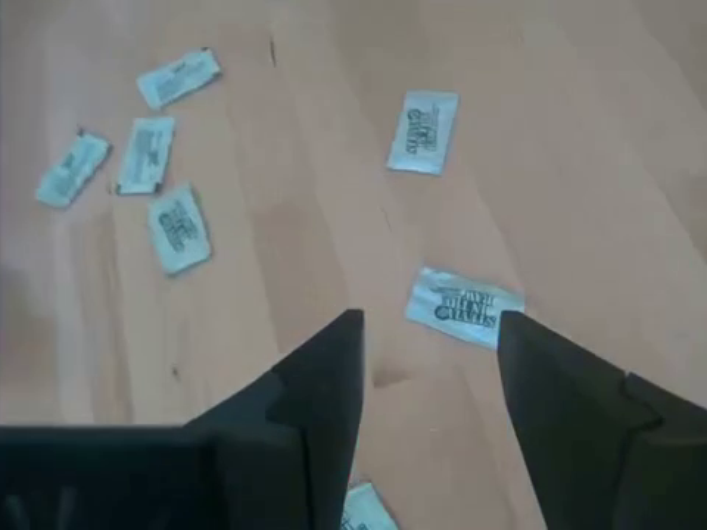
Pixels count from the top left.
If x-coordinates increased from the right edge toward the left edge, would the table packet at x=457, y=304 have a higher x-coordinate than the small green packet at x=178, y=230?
no

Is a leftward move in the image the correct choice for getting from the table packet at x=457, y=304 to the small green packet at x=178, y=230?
yes

